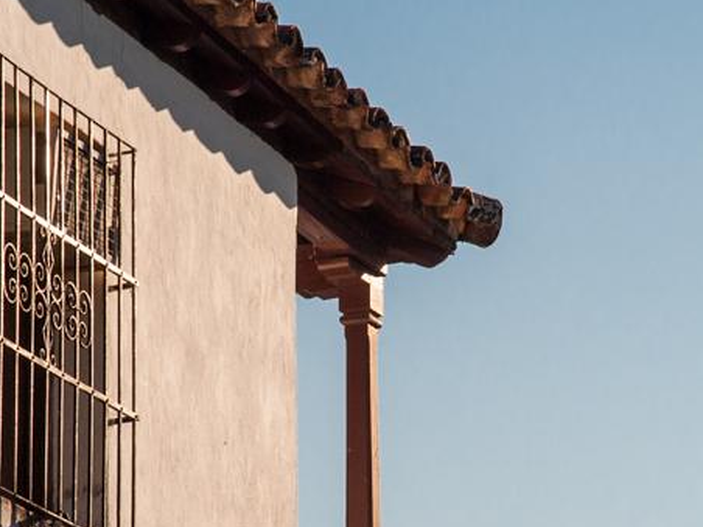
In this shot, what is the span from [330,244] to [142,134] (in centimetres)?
320

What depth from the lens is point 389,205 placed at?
16.5 meters

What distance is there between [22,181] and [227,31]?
204 centimetres

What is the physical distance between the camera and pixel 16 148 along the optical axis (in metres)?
12.3

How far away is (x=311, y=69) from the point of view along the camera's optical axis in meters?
14.7

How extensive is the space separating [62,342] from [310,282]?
5208mm

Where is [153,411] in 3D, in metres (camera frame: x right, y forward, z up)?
(-0.71, 13.39, -0.53)

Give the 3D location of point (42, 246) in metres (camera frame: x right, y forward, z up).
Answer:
(-1.01, 12.16, 0.06)

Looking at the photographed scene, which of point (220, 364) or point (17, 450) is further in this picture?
point (220, 364)

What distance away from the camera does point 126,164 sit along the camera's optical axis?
13.4 meters

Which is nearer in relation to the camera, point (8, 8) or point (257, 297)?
point (8, 8)

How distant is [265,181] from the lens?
1542 centimetres

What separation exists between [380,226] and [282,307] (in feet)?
5.69

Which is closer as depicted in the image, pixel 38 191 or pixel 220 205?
pixel 38 191

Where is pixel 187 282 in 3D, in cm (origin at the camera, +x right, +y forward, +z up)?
(-62, 1411, -7)

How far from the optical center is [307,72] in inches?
581

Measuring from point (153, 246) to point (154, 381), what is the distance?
537mm

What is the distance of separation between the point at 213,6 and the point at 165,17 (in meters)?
0.26

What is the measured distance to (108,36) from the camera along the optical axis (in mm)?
13522

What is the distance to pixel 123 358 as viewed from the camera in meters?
13.0

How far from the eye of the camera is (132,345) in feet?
42.9
